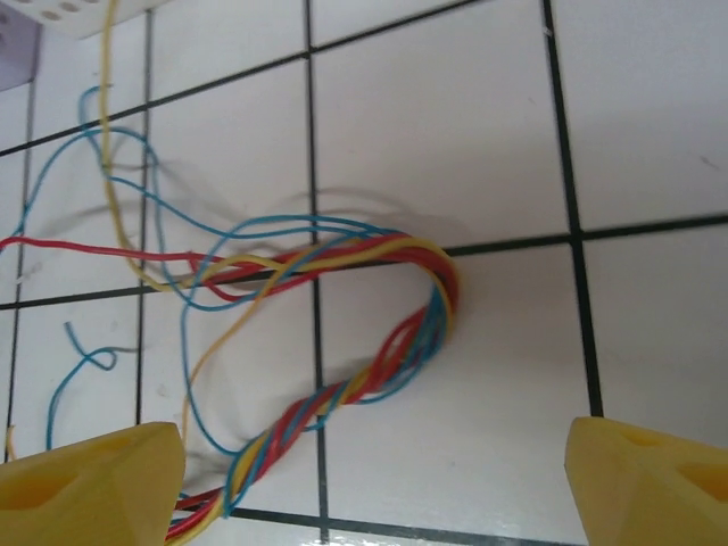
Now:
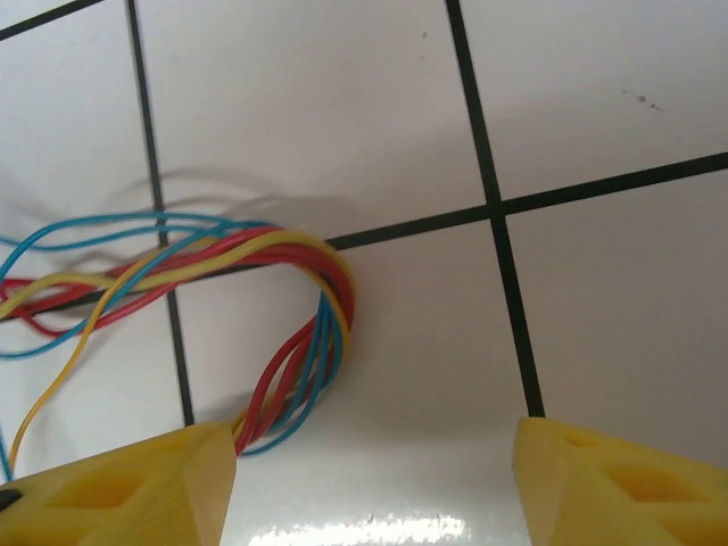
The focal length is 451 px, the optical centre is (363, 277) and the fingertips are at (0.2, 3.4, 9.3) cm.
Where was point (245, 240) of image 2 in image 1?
[382, 242]
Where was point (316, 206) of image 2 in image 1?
[435, 222]
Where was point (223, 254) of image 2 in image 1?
[364, 251]
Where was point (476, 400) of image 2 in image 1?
[546, 388]
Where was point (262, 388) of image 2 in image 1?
[383, 351]
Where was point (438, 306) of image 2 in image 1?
[523, 308]
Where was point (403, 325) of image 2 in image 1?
[494, 319]
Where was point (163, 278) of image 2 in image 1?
[318, 264]
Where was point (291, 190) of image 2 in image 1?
[417, 209]
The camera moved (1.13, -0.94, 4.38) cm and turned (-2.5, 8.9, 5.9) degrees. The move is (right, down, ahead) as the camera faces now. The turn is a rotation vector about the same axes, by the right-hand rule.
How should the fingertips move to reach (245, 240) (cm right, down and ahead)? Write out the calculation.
Same point in image 1: (382, 242)
Lens distortion: small
Without the rotation = (382, 242) rotated by (2.5, -8.9, -5.9) degrees = (307, 224)
Parallax in x = 307 − 245 = 62 px
Pixels from centre = 307 − 363 = -56 px
Depth = (focal length × move right − pixels from centre × move ahead) / parallax = (451 × 1.13 − (-56) × 4.38) / 62 = (509.63 − (-245.28)) / 62 = 754.91 / 62 = 12.2 cm
Right of the camera = (x − centre x) × depth / focal length = (245 − 363) × 12.2 / 451 = -3.2 cm
Down from the camera = (y − centre y) × depth / focal length = (240 − 277) × 12.2 / 451 = -1.0 cm
From the fingertips = (right, down, depth) − fingertips = (-3.2, -1.0, 12.2) − (0.2, 3.4, 9.3) = (-3.4, -4.4, 2.9) cm
Between the fingers? no
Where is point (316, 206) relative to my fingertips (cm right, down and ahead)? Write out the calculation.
Same point in image 1: (435, 222)
Lens distortion: small
Without the rotation = (435, 222) rotated by (2.5, -8.9, -5.9) degrees = (358, 199)
Parallax in x = 358 − 316 = 42 px
Pixels from centre = 358 − 363 = -5 px
Depth = (focal length × move right − pixels from centre × move ahead) / parallax = (451 × 1.13 − (-5) × 4.38) / 42 = (509.63 − (-21.9)) / 42 = 531.53 / 42 = 12.7 cm
Right of the camera = (x − centre x) × depth / focal length = (316 − 363) × 12.7 / 451 = -1.3 cm
Down from the camera = (y − centre y) × depth / focal length = (206 − 277) × 12.7 / 451 = -2.0 cm
From the fingertips = (right, down, depth) − fingertips = (-1.3, -2.0, 12.7) − (0.2, 3.4, 9.3) = (-1.5, -5.4, 3.4) cm
Between the fingers? no
